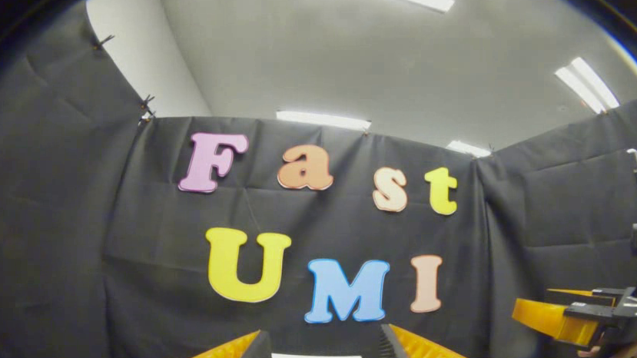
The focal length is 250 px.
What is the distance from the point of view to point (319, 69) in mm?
2626

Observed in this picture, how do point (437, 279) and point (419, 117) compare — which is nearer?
point (437, 279)

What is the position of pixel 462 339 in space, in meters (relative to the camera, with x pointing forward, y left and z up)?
(0.890, -0.806, -0.956)

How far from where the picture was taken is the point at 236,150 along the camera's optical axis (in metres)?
1.251

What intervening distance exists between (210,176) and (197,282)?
0.583 metres

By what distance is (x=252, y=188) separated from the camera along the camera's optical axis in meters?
1.166

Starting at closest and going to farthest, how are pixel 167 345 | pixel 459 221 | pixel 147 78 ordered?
pixel 167 345 → pixel 459 221 → pixel 147 78

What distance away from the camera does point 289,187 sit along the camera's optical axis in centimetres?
120.6

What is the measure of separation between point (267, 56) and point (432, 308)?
304.0 cm

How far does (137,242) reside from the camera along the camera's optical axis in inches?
33.82

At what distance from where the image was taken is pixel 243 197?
113.1 centimetres

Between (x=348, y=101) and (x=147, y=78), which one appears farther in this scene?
(x=348, y=101)

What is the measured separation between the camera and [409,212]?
125.8cm

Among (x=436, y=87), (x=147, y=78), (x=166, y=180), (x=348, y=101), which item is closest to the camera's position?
(x=166, y=180)

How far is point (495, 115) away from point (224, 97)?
146.93 inches

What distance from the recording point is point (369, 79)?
2647 millimetres

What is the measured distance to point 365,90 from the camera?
2835 millimetres

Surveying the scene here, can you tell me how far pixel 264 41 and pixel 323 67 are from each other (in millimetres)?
760

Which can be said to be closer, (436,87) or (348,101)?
(436,87)

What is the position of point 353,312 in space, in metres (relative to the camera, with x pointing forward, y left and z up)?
(0.970, -0.166, -0.693)

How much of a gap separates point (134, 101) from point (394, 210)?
1.717 m

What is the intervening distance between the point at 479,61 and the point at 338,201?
2.361 meters

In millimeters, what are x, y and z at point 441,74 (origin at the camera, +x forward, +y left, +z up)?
(2279, -1333, 1405)
